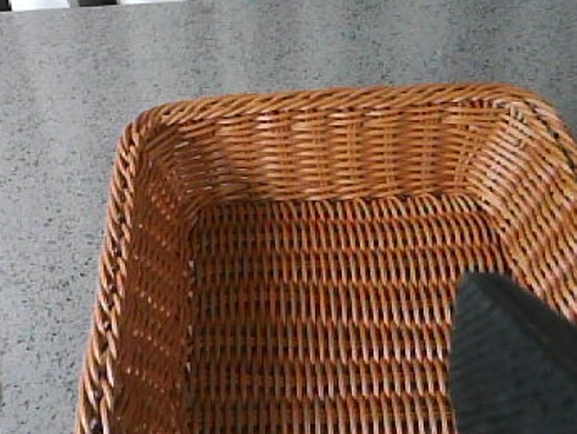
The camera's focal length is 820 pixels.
The distance between the lens and point (546,428) is 92mm.
Point (267,411) lies at a distance from point (387,97) of about 186mm.
Point (331,129) is at a depth of 473mm.
Of the two, point (267,411) and point (477,426), the one nearest the camera is point (477,426).
Point (451,192) has a depth from the camera of 490mm.
In camera coordinates, point (387,97) has a depth of 469mm.
From where the picture was taken, point (157,236) is about 438mm away.
